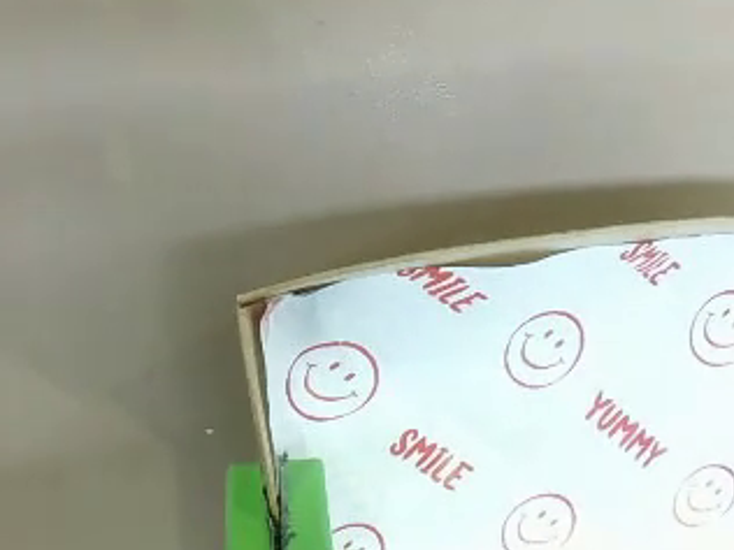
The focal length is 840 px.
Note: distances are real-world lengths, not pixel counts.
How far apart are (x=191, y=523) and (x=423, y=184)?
3.40 inches

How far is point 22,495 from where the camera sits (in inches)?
6.45

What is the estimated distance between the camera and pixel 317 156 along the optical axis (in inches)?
6.08

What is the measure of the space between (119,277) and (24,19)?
0.170 feet

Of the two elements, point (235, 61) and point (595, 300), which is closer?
point (235, 61)

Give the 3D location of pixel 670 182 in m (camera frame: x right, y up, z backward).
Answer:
(0.064, 0.019, -0.169)

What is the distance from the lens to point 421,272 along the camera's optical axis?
15.9cm

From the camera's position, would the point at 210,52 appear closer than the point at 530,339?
Yes

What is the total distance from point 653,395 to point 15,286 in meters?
0.136

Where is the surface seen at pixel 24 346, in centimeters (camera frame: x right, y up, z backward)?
(-6.7, -1.5, -15.5)

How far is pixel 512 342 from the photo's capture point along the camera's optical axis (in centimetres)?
16.7

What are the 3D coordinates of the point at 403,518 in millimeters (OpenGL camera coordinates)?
(8, -52, -175)

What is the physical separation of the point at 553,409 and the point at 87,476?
0.099m

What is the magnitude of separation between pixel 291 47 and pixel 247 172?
0.080 feet

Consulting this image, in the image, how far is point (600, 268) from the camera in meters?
0.166

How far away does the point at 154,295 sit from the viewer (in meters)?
0.157

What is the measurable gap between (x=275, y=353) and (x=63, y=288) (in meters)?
0.042

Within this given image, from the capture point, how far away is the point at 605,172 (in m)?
0.166

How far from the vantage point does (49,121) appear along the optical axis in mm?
144

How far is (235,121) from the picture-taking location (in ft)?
0.492
